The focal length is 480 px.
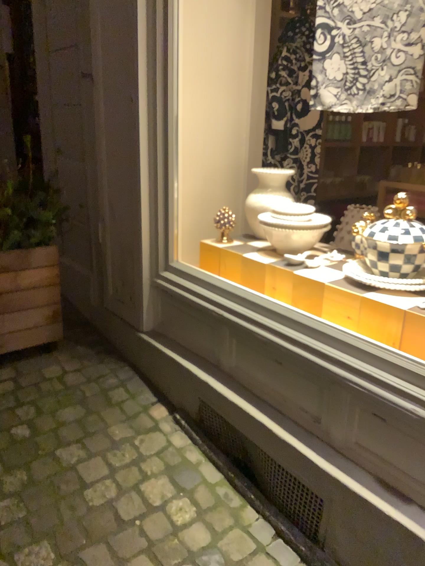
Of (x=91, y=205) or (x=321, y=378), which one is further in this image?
(x=91, y=205)

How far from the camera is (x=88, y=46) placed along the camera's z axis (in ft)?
7.17

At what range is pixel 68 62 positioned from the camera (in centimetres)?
237

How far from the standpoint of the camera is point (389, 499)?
123 cm

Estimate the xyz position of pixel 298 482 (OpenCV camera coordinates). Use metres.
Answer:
(0.27, 0.63, 1.45)

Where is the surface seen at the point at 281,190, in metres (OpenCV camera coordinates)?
(0.31, -0.38, 2.09)

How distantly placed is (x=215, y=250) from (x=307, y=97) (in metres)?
0.92

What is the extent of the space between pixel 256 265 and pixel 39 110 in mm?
1777

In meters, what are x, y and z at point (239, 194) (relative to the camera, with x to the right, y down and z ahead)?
(0.14, -0.41, 2.36)

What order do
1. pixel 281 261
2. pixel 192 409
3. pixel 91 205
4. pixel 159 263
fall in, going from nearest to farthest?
pixel 281 261 < pixel 192 409 < pixel 159 263 < pixel 91 205

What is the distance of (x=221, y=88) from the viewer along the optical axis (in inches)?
82.2

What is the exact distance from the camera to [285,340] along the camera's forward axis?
1.51 m

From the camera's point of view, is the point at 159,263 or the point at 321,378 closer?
the point at 321,378

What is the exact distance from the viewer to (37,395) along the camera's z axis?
2.02 m

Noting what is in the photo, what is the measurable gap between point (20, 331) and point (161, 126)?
1.13 meters

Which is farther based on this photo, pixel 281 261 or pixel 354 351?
pixel 281 261

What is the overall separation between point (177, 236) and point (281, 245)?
544 mm

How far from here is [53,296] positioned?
2230 millimetres

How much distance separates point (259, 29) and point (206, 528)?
6.77ft

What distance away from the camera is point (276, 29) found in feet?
7.66

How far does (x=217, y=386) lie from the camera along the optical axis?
1737 mm

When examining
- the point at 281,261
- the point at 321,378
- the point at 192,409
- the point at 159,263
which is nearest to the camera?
the point at 321,378

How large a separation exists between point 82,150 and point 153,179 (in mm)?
656
